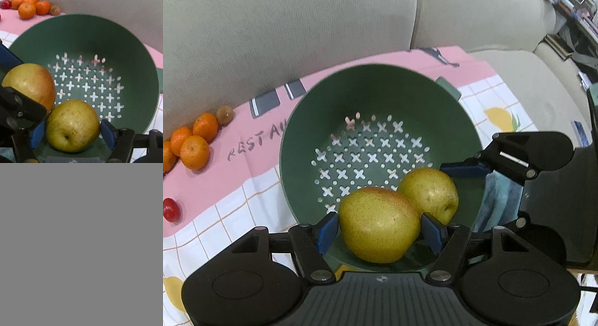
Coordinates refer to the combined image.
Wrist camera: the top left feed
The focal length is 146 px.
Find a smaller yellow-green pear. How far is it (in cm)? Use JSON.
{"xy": [72, 125], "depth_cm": 12.5}
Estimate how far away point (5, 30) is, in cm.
30.5
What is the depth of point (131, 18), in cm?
28.4
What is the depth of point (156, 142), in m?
0.07
